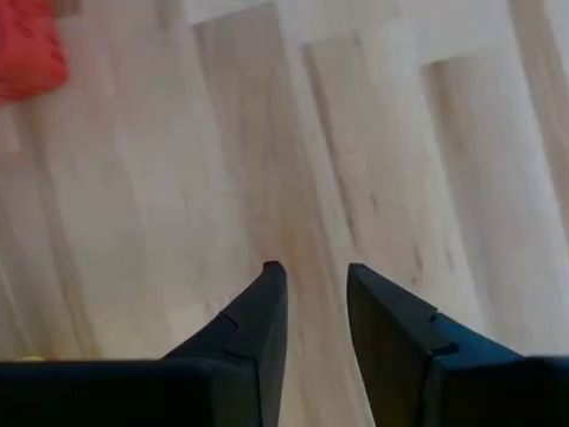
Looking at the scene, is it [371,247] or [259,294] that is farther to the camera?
[371,247]

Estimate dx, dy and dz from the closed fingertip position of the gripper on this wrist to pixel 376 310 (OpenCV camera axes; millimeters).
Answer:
(8, 1, -29)

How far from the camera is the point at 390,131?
166mm

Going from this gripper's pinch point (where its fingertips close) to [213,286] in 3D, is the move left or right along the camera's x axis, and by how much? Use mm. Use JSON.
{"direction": "left", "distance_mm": 43}

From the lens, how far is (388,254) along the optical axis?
168 millimetres

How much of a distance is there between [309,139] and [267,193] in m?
0.030

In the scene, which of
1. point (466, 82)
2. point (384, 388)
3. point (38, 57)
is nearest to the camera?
point (384, 388)

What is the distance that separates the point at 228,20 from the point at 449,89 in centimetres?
10.1

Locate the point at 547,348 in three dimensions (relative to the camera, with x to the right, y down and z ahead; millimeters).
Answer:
(116, 60, 167)

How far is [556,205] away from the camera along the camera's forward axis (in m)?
0.165

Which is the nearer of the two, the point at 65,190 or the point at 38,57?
the point at 38,57

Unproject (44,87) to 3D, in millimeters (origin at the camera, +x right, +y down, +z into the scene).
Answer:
(-100, -52, 158)

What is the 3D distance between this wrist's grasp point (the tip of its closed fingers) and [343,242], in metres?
0.061

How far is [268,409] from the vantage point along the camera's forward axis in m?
0.069

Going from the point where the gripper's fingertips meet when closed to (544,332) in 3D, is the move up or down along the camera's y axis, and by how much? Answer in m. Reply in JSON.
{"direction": "down", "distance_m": 0.034}

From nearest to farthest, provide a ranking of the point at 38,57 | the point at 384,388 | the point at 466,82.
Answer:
1. the point at 384,388
2. the point at 38,57
3. the point at 466,82

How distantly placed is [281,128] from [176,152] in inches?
1.88

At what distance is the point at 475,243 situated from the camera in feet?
0.546

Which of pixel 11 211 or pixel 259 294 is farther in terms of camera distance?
pixel 11 211

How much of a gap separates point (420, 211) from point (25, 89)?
0.563 feet

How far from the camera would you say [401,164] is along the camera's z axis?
16.6cm

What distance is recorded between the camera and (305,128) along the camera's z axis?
16.7cm

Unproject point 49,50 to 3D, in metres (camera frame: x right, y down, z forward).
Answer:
(-0.092, -0.064, 0.149)

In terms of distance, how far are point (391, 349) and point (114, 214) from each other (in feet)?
0.461

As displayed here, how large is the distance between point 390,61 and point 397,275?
0.306 ft

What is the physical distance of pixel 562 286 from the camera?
0.166m

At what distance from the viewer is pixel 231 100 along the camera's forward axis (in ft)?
0.551
